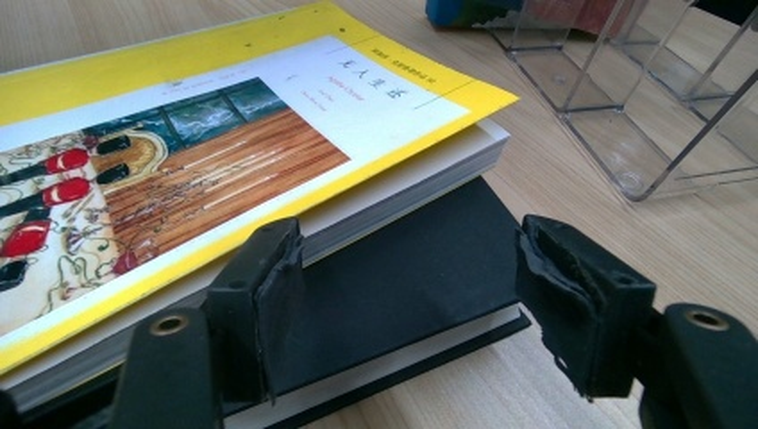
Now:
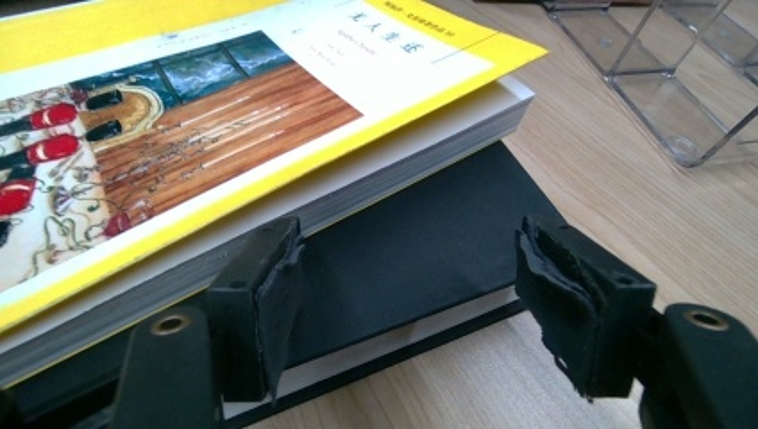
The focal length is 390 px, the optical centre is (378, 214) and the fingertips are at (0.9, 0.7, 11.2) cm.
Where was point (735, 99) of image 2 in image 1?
[680, 132]
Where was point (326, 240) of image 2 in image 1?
[317, 273]
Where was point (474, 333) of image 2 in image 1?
[459, 359]
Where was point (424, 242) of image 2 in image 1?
[409, 273]
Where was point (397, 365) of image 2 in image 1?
[387, 390]
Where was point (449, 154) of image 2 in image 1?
[430, 191]
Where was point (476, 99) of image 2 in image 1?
[455, 140]
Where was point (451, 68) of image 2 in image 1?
[431, 114]
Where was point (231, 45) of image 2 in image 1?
[231, 91]
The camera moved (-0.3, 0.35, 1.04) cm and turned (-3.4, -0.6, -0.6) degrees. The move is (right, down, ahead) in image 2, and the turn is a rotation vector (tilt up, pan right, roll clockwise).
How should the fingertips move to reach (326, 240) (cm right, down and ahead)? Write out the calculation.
In image 1: (317, 273)
Lens distortion: small
With the camera's turn undone = (317, 273) rotated by (3.4, 0.6, 0.6) degrees = (321, 249)
Parallax in y = 249 - 240 = 9 px, too small to triangulate
Depth ≈ 12.1 cm
Right of the camera = (x - centre x) × depth / focal length = (326 - 378) × 12.1 / 390 = -1.6 cm
Down from the camera = (y - centre y) × depth / focal length = (240 - 214) × 12.1 / 390 = 0.8 cm
From the fingertips = (right, down, depth) - fingertips = (-1.6, 0.8, 12.1) - (0.9, 0.7, 11.2) = (-2.5, 0.1, 0.9) cm
Would the fingertips close on that exact spot? maybe
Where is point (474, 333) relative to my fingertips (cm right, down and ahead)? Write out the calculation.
In image 1: (459, 359)
Lens distortion: small
With the camera's turn undone = (459, 359) rotated by (3.4, 0.6, 0.6) degrees = (460, 334)
Parallax in x = 460 - 474 = -14 px
Pixels from centre = 460 - 378 = 82 px
Depth = (focal length × move right - pixels from centre × move ahead) / parallax = (390 × (-0.3) - 82 × 1.04) / (-14) = (-117 - 85.28) / (-14) = -202.28 / (-14) = 14.4 cm
Right of the camera = (x - centre x) × depth / focal length = (474 - 378) × 14.4 / 390 = 3.5 cm
Down from the camera = (y - centre y) × depth / focal length = (333 - 214) × 14.4 / 390 = 4.4 cm
From the fingertips = (right, down, depth) - fingertips = (3.5, 4.4, 14.4) - (0.9, 0.7, 11.2) = (2.6, 3.7, 3.2) cm
Would the fingertips close on that exact spot? no
